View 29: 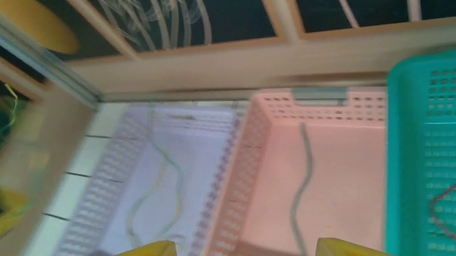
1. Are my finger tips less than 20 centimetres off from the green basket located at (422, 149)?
No
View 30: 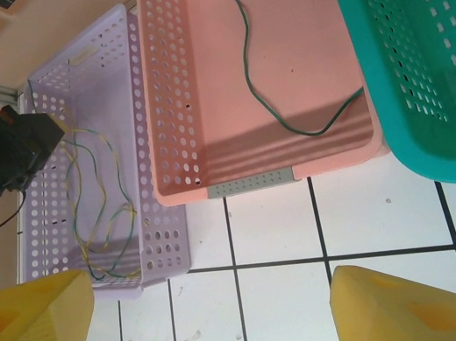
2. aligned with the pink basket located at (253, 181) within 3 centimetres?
No
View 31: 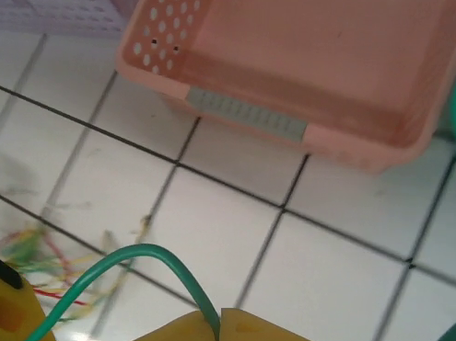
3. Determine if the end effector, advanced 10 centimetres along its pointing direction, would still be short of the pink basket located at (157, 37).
Yes
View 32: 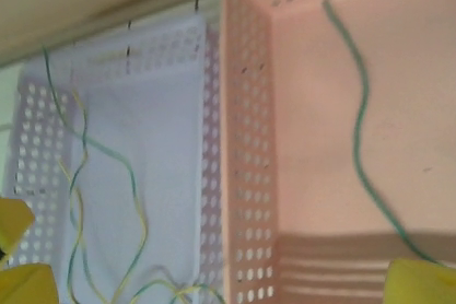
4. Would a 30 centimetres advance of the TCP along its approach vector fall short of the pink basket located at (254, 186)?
No
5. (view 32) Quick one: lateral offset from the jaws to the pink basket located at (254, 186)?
3.3 centimetres to the right
